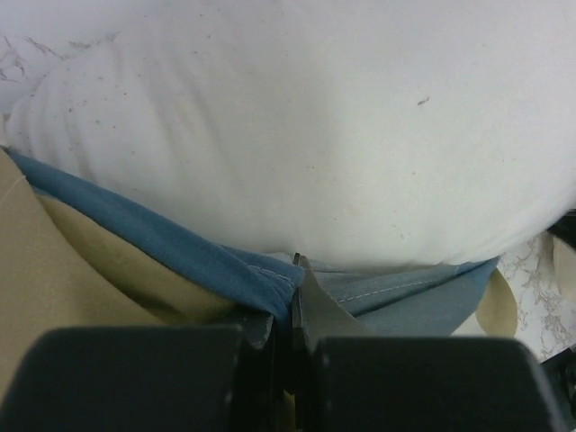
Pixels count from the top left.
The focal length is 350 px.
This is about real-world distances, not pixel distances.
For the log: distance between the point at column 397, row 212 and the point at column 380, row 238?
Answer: 0.015 m.
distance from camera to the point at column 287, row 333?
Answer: 0.085 m.
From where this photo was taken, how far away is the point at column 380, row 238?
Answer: 0.170 m.
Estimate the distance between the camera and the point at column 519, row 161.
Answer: 0.168 m.
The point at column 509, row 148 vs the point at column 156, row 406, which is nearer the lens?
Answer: The point at column 156, row 406.
